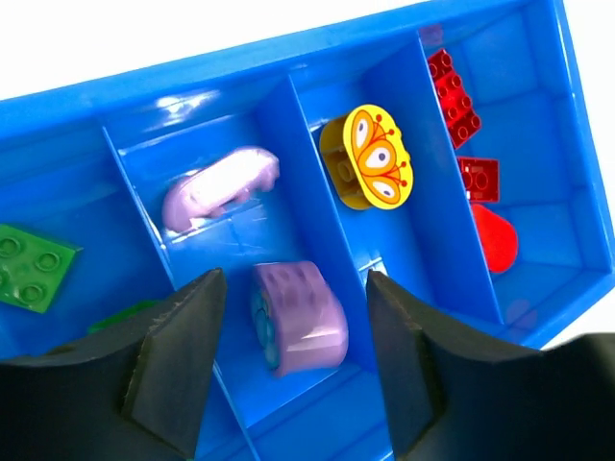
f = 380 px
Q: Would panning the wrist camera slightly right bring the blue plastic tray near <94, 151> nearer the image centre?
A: no
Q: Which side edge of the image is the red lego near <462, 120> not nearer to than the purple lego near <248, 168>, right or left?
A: left
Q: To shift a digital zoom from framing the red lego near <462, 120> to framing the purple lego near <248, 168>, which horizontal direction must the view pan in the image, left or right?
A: left
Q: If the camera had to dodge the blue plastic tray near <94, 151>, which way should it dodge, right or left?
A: right
